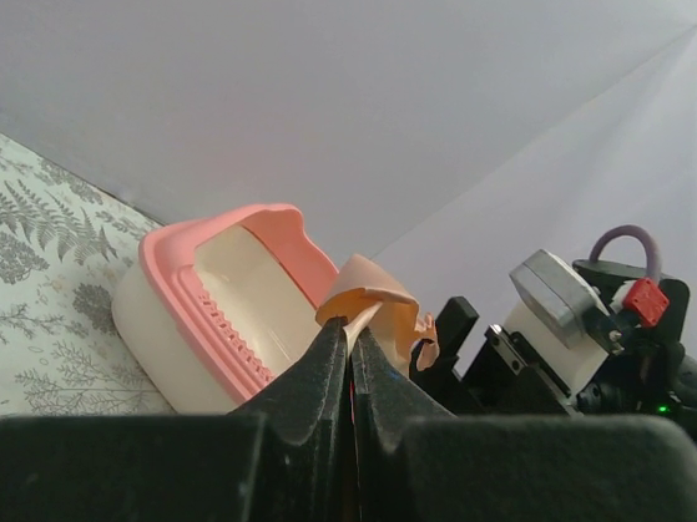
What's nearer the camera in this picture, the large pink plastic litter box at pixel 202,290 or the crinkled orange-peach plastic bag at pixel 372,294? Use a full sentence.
Of the large pink plastic litter box at pixel 202,290 and the crinkled orange-peach plastic bag at pixel 372,294, the lower depth value goes to the crinkled orange-peach plastic bag.
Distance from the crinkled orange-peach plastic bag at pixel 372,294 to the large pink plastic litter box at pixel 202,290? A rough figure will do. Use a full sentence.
The vector from the large pink plastic litter box at pixel 202,290 to the crinkled orange-peach plastic bag at pixel 372,294 has a length of 33 cm.
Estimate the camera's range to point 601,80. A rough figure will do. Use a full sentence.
In this image, the depth of point 601,80 is roughly 98 cm.
